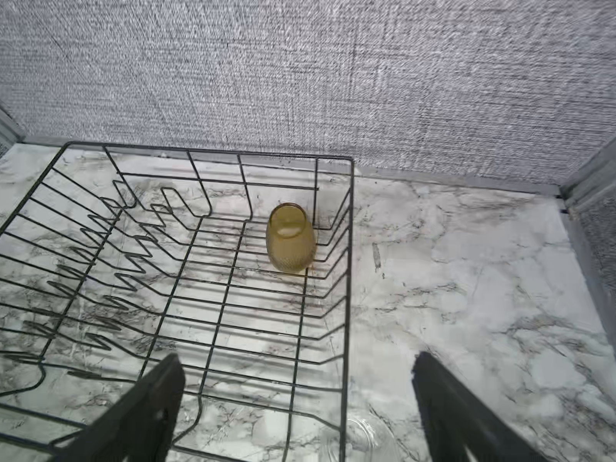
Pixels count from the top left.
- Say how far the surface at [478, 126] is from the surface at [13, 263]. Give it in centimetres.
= 80.2
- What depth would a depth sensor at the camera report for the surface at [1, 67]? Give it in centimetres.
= 46.4
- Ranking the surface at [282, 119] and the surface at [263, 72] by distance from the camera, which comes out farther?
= surface at [282, 119]
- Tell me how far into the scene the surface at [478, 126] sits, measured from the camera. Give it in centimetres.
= 42.6
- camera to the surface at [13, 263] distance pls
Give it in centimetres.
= 41.6
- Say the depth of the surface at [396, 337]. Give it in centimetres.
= 35.5
